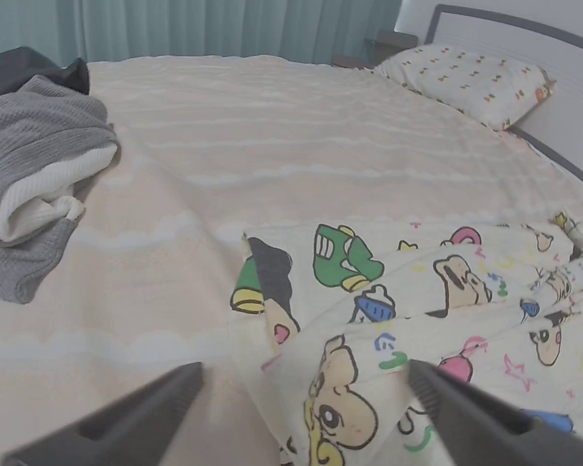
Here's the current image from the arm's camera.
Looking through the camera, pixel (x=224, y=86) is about 47.5 centimeters away.
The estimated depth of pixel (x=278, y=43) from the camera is 120.2 centimeters.
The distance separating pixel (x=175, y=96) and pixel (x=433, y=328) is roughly 49.2 centimeters.
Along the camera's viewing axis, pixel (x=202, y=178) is 21.2 centimeters out.
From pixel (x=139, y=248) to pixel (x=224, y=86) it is 44.7 centimeters.
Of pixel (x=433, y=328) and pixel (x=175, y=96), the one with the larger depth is pixel (x=175, y=96).
